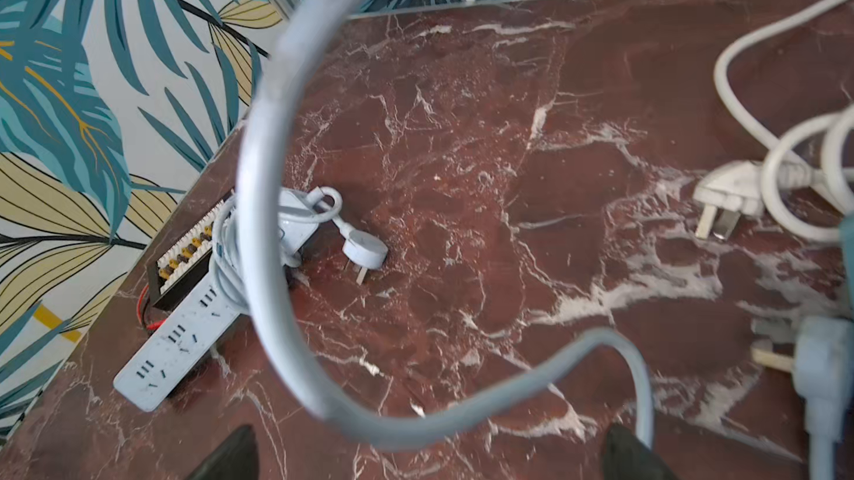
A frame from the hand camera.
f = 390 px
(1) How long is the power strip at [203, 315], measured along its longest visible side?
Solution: 12.2 centimeters.
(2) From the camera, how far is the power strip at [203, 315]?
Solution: 35.6 centimeters.
